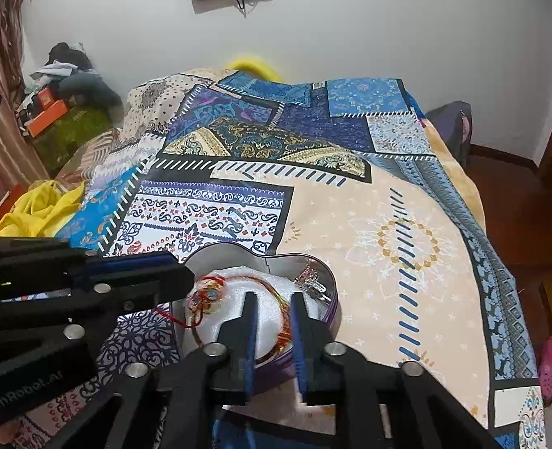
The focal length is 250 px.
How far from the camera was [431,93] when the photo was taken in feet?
3.506

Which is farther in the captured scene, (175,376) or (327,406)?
(327,406)

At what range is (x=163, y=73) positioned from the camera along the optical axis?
1.207 meters

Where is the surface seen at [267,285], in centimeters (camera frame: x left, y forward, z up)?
(0.5, 14.9, -3.7)

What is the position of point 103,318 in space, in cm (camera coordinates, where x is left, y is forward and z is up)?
(6.0, 6.9, -3.2)

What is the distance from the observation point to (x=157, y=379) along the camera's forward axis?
0.062 metres

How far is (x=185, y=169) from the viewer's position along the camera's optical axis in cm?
26.2

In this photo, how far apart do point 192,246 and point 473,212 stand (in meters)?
0.402

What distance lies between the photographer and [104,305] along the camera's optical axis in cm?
7.2

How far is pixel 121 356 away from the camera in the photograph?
136mm

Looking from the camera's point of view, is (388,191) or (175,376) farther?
(388,191)

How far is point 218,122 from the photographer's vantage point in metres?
0.312

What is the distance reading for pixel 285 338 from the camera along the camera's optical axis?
0.388 ft

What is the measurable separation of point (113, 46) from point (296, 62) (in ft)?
3.756

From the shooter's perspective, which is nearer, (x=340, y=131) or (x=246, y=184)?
(x=246, y=184)

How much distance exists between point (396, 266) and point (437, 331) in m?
0.057

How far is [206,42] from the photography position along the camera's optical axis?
106.5 cm

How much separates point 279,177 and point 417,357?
0.628 ft

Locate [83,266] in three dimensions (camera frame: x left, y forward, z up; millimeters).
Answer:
(90, 92, -19)

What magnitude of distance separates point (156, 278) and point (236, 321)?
1.62 inches

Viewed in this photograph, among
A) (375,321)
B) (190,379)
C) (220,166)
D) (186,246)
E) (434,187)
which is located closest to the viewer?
(190,379)

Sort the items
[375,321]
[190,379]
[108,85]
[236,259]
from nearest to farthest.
[190,379] → [375,321] → [236,259] → [108,85]

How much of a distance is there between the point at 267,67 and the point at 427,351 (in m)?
1.376
